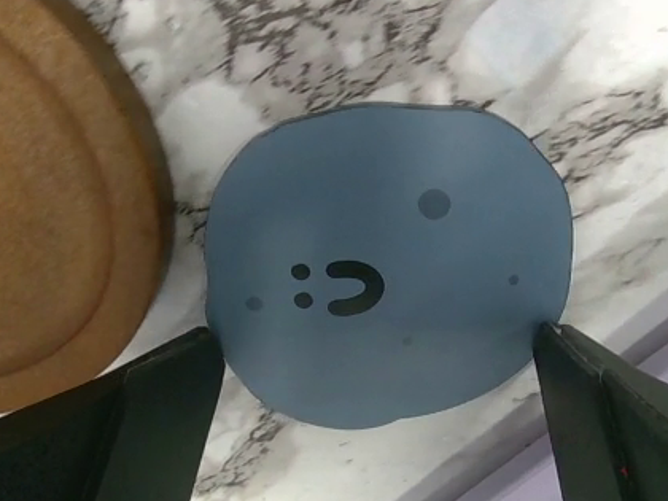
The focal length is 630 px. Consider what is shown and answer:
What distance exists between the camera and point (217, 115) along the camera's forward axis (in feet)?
0.428

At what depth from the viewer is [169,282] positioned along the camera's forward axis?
0.489ft

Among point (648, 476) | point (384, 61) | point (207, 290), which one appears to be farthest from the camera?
point (207, 290)

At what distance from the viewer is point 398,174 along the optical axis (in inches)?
5.11

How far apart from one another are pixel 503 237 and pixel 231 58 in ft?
0.221

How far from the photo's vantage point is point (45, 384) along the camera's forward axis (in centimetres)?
15.1

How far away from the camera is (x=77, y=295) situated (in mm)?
141

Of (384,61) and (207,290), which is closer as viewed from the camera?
(384,61)

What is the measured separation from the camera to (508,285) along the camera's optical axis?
140mm

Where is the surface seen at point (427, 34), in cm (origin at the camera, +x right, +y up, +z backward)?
(1.8, 4.2, -12.0)

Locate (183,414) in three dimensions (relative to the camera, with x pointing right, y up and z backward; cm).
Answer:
(-2.9, -3.2, -12.7)

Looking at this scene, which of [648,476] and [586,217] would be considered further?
[586,217]

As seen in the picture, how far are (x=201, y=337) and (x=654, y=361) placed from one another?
106 millimetres

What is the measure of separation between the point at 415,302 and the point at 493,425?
0.155ft

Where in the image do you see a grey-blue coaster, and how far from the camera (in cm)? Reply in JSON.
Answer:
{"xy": [387, 285], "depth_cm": 14.1}

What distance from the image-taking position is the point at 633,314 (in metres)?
0.144

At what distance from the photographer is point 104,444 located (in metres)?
0.096

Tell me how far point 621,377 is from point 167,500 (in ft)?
0.278
